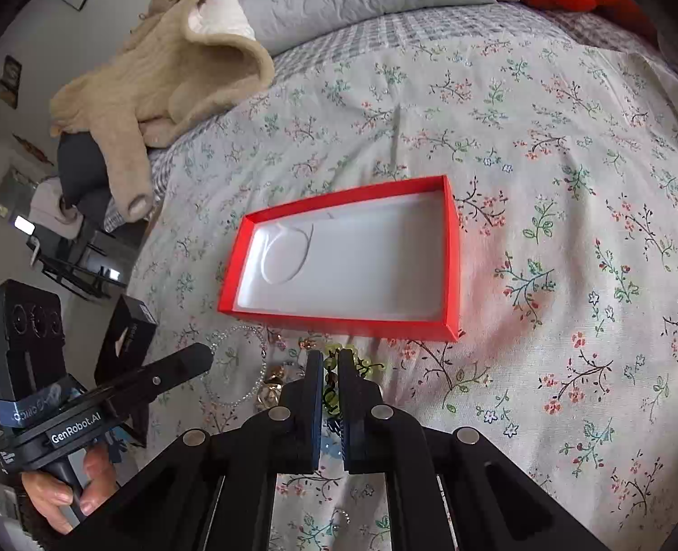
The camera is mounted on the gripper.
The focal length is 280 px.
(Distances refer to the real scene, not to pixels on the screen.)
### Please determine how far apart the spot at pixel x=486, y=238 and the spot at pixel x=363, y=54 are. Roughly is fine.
34 centimeters

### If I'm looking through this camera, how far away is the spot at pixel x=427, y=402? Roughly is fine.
16 centimeters

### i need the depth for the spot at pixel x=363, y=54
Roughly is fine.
32 centimeters

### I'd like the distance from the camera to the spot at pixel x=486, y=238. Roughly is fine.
18 centimeters

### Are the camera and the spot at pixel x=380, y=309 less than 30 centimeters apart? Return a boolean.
true

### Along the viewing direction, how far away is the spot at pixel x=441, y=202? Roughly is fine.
16 centimeters

